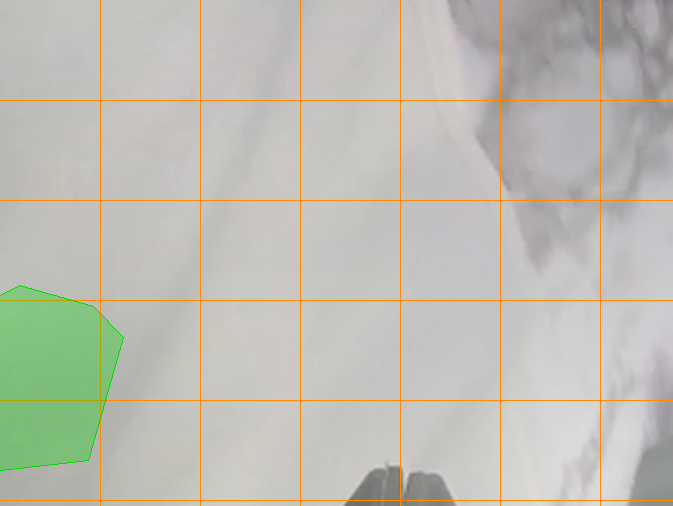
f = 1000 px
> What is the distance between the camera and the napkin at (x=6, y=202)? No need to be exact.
219 millimeters
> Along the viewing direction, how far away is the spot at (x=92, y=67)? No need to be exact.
237 millimeters
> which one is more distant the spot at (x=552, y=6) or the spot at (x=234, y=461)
the spot at (x=552, y=6)
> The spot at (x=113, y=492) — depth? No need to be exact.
236 millimeters
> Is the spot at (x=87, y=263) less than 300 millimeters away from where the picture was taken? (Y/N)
Y
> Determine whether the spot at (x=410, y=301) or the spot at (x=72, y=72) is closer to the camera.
the spot at (x=72, y=72)
